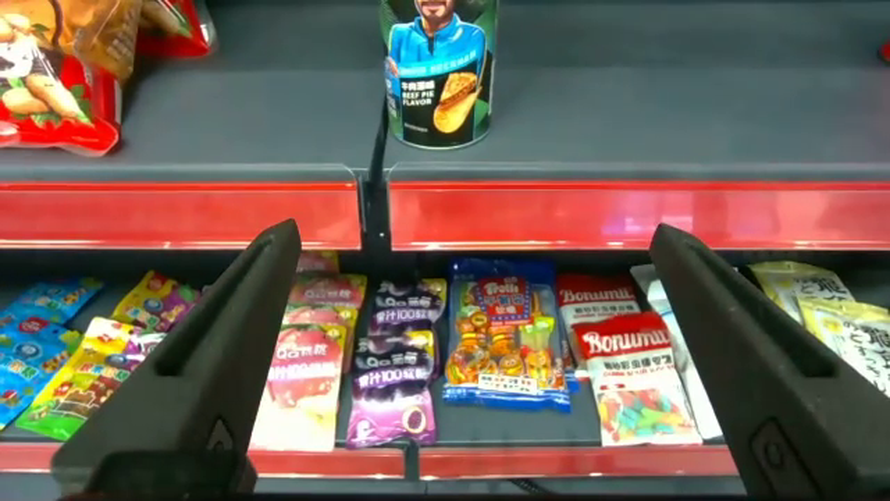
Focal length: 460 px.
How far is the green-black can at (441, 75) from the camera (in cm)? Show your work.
Physical size ≈ 6.2 cm
Edges: (384, 75), (492, 75)
Apparent size = 492 - 384 = 108 px
Distance = focal length * physical size / apparent size = 460 * 6.2 / 108 = 26.4 cm
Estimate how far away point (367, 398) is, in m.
0.595
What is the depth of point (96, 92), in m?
0.303
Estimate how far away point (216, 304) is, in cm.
9.4
